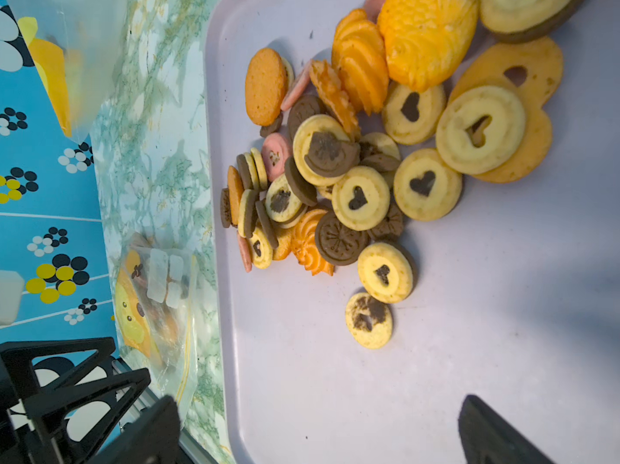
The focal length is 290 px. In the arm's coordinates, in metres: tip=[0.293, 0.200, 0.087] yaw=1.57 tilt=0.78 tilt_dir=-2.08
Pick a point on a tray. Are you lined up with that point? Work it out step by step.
Tray: pixel (570, 254)
Spot straight below the gripper: (409, 336)
Gap right in the image: about 0.061 m
Gap up in the image: about 0.047 m
Image right, in the arm's axes = (cos(yaw), sin(yaw)) = (cos(1.57), sin(1.57)) = (0.001, 1.000)
Image up, in the arm's axes = (-sin(yaw), cos(yaw)) = (-1.000, 0.001)
Move = gap right * image right + gap up * image up = 0.061 * (0.001, 1.000) + 0.047 * (-1.000, 0.001) = (-0.047, 0.061) m
Target = tip + move = (0.293, 0.200) + (-0.047, 0.061) = (0.246, 0.261) m
Length of the move = sqrt((-0.047)^2 + 0.061^2) = 0.077 m
Lined up (within 0.02 m)? 0.077 >= 0.02, so no
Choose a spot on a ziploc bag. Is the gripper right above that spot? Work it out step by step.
Ziploc bag: pixel (155, 297)
Spot straight below the gripper: (409, 336)
Gap right in the image: about -0.296 m
Gap up in the image: about -0.032 m, ignoring height (the point only appears above the landing spot because of the viewpoint)
Image right, in the arm's axes = (cos(yaw), sin(yaw)) = (cos(1.57), sin(1.57)) = (0.001, 1.000)
Image up, in the arm's axes = (-sin(yaw), cos(yaw)) = (-1.000, 0.001)
Move = gap right * image right + gap up * image up = -0.296 * (0.001, 1.000) + (-0.032) * (-1.000, 0.001) = (0.032, -0.296) m
Target = tip + move = (0.293, 0.200) + (0.032, -0.296) = (0.325, -0.096) m
Length of the move = sqrt(0.032^2 + (-0.296)^2) = 0.298 m
Lined up (within 0.02 m)? 0.298 >= 0.02, so no
